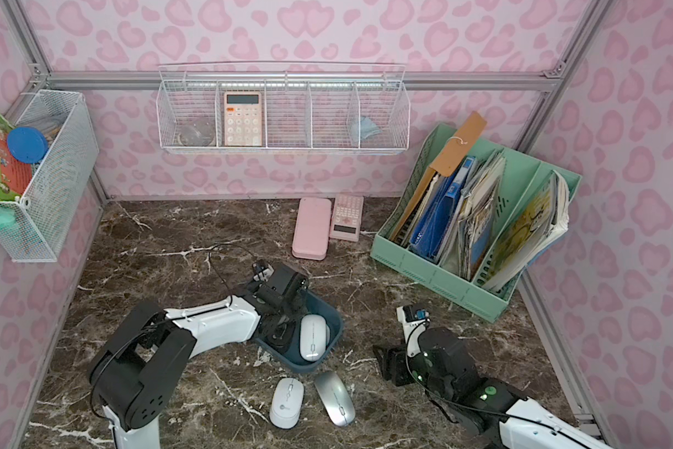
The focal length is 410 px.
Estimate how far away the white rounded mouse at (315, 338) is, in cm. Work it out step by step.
Opposite edges: (315, 312), (315, 363)
Physical size ≈ 11.3 cm
Apparent size = 363 - 312 = 51 px
Distance = focal length * physical size / apparent size = 410 * 11.3 / 51 = 90.8 cm
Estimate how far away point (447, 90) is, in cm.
101.2
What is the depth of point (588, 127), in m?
0.92
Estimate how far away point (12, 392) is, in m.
0.87
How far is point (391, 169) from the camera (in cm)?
121.1
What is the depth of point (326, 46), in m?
0.94
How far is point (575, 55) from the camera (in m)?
0.91
